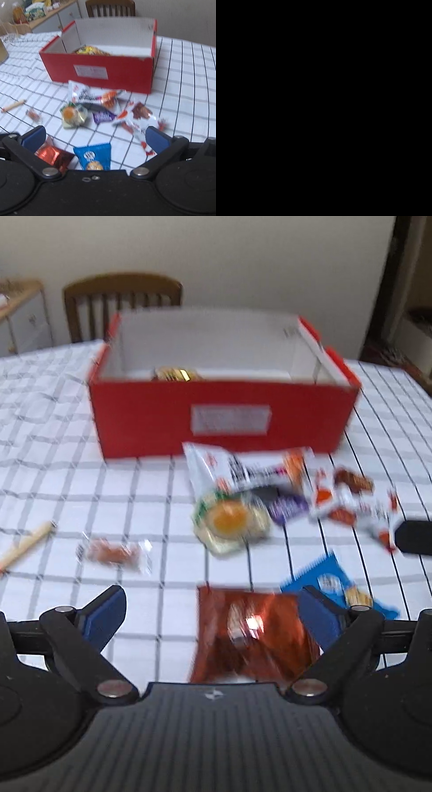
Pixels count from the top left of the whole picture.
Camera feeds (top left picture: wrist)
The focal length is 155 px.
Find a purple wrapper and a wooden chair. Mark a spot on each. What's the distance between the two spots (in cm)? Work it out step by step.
Purple wrapper: pixel (102, 117), depth ≈ 31.6 cm
Wooden chair: pixel (109, 5), depth ≈ 109.1 cm
Offset in the image plane ≈ 74.4 cm
Depth offset = 109.1 - 31.6 = 77.5 cm
Distance = √(offset in the image plane² + depth offset²) = √(74.4² + 77.5²) = 107.4 cm
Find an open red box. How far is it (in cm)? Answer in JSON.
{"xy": [100, 70], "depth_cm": 33.6}
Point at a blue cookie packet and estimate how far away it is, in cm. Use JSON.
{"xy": [95, 156], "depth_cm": 24.4}
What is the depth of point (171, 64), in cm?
40.4
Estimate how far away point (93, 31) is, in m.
0.503
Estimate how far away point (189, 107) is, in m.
0.298
